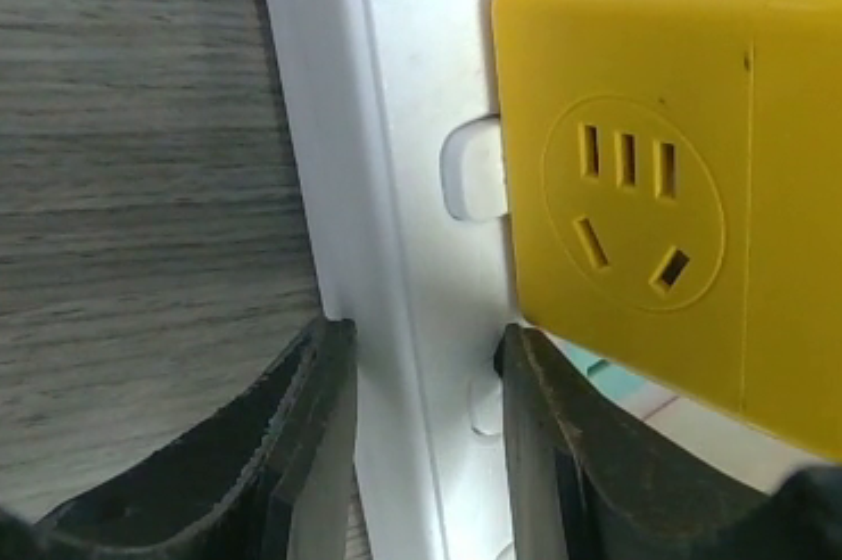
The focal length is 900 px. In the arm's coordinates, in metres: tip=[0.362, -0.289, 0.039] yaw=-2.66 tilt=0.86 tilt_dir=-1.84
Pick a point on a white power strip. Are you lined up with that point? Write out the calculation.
White power strip: pixel (365, 26)
Where the gripper would land if lowered straight down: (425, 344)
Error right in the picture: about -0.015 m
Error up in the picture: about 0.053 m
Picture right, in the arm's axes = (cos(yaw), sin(yaw)) = (cos(-2.66), sin(-2.66)) = (-0.886, -0.463)
Picture up, in the arm's axes = (-sin(yaw), cos(yaw)) = (0.463, -0.886)
Move = error right * picture right + error up * picture up = -0.015 * (-0.886, -0.463) + 0.053 * (0.463, -0.886) = (0.038, -0.040) m
Goal = tip + move = (0.362, -0.289) + (0.038, -0.040) = (0.400, -0.329) m
Distance to move = sqrt(0.038^2 + (-0.040)^2) = 0.055 m
Lined up (within 0.02 m)? 0.055 >= 0.02, so no
